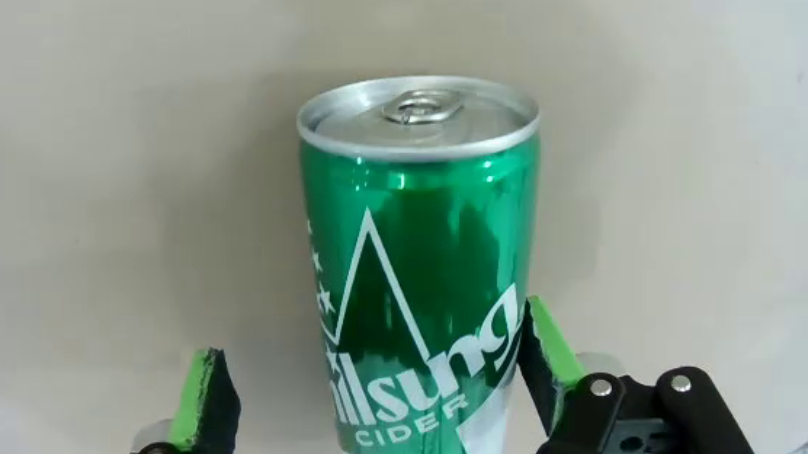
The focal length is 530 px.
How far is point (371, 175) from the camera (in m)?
0.09
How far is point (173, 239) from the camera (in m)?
0.15
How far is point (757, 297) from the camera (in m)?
0.20
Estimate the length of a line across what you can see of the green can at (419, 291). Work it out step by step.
Actual size ≈ 4.5 cm
Endpoints: (318, 299), (526, 284)
Size in pixels = √((526 - 318)² + (299 - 284)²) = 209 px
